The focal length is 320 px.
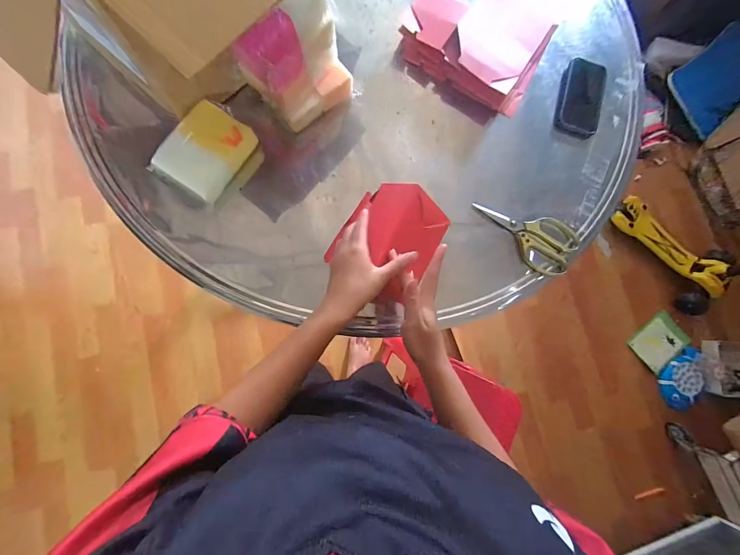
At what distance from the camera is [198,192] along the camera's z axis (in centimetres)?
51.4

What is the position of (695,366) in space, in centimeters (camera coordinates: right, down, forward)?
(141.8, 38.8, 137.8)

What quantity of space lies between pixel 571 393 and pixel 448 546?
64.79 inches

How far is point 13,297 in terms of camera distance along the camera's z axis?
3.971 ft

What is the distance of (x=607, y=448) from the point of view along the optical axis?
1.348m

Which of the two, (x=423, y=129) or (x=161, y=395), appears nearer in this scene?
(x=423, y=129)

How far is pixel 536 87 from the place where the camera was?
647 mm

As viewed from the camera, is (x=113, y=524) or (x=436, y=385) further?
(x=436, y=385)

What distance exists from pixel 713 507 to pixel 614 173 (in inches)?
59.85

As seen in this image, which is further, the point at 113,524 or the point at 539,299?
the point at 539,299

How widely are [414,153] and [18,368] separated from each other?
1.645 meters

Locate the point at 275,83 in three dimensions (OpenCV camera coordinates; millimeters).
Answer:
(-144, -296, 483)

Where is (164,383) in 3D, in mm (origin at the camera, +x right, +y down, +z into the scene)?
(-786, 406, 1209)

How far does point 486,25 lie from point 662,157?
1560 mm

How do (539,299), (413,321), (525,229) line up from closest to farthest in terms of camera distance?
(413,321)
(525,229)
(539,299)

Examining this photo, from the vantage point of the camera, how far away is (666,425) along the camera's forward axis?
1.370 meters

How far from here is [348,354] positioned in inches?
50.23

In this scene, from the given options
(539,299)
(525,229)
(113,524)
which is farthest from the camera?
(539,299)

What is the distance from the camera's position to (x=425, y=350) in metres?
0.373

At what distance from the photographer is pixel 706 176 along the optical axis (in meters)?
1.543

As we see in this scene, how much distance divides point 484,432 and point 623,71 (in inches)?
31.54

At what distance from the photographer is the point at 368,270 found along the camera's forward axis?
0.378 metres

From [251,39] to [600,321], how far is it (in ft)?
5.921
